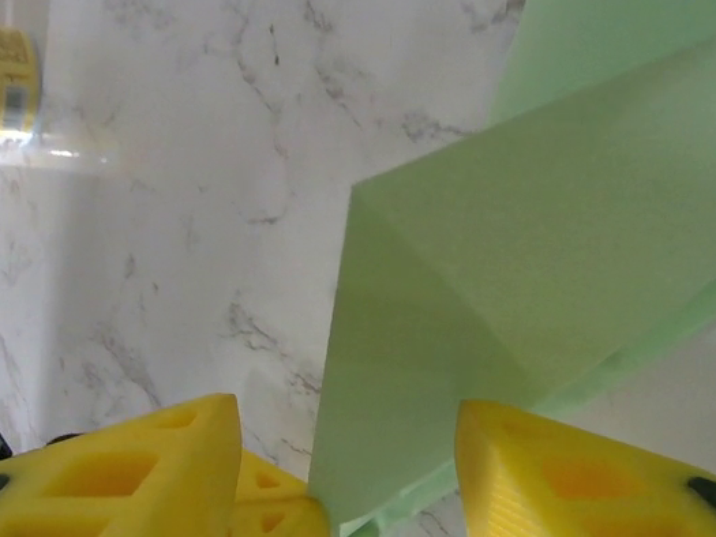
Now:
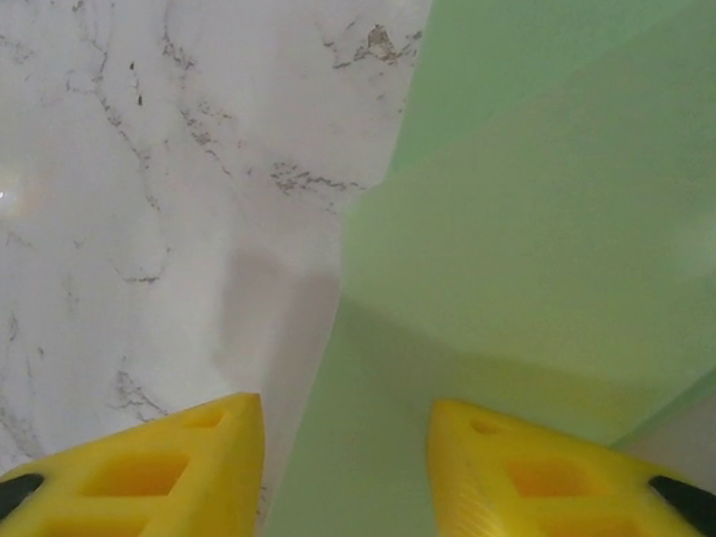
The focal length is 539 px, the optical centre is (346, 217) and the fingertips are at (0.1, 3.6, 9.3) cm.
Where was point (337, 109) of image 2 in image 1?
[471, 67]
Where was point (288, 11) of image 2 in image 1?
out of view
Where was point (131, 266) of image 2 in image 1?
[254, 208]
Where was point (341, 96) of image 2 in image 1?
[476, 54]
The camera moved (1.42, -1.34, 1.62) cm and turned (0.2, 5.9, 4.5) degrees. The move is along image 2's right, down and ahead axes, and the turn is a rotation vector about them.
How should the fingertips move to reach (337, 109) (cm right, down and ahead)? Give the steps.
Same point in image 1: (471, 67)
Lens distortion: small
Without the rotation = (471, 67) rotated by (-0.2, -5.9, -4.5) degrees = (402, 65)
Parallax in x = 402 − 337 = 65 px
Pixels from centre = 402 − 346 = 56 px
Depth = (focal length × move right − pixels from centre × move ahead) / parallax = (539 × 1.42 − 56 × 1.62) / 65 = (765.38 − 90.72) / 65 = 674.66 / 65 = 10.4 cm
Right of the camera = (x − centre x) × depth / focal length = (337 − 346) × 10.4 / 539 = -0.2 cm
Down from the camera = (y − centre y) × depth / focal length = (109 − 217) × 10.4 / 539 = -2.1 cm
Offset = (right, down, depth) − fingertips = (-0.2, -2.1, 10.4) − (0.1, 3.6, 9.3) = (-0.3, -5.7, 1.1) cm
Between the fingers? no
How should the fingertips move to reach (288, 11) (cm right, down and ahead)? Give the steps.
Same point in image 1: out of view, so can't triangulate
Depth by eye ≈ 11.0 cm
Right of the camera = (x − centre x) × depth / focal length = (288 − 346) × 11.0 / 539 = -1.2 cm
Down from the camera = (y − centre y) × depth / focal length = (11 − 217) × 11.0 / 539 = -4.2 cm
Offset = (right, down, depth) − fingertips = (-1.2, -4.2, 11.0) − (0.1, 3.6, 9.3) = (-1.3, -7.8, 1.7) cm
Between the fingers? no
